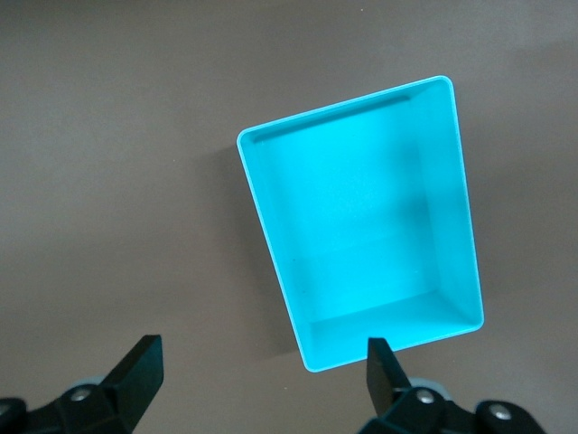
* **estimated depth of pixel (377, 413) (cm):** 13.0
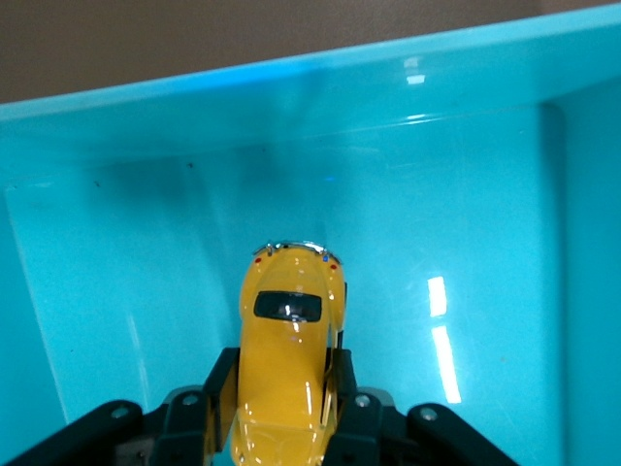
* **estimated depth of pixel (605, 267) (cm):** 16.4
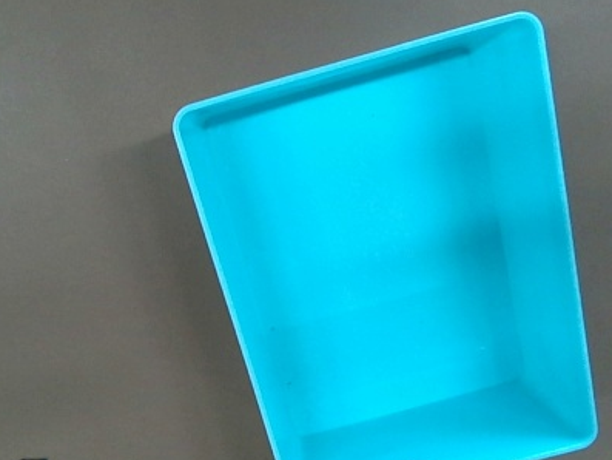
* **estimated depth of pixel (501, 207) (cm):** 48.5
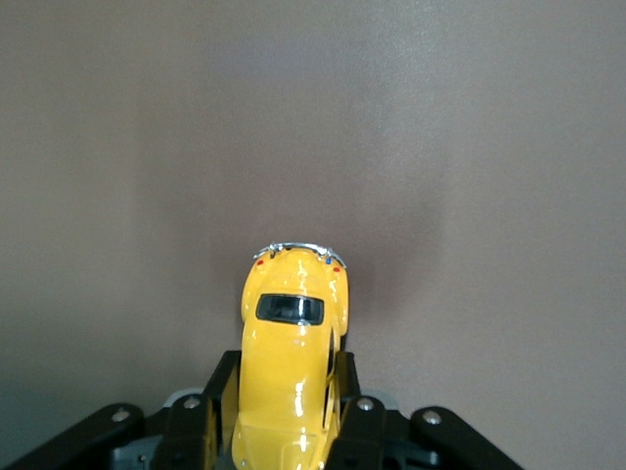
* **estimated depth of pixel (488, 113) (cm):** 14.6
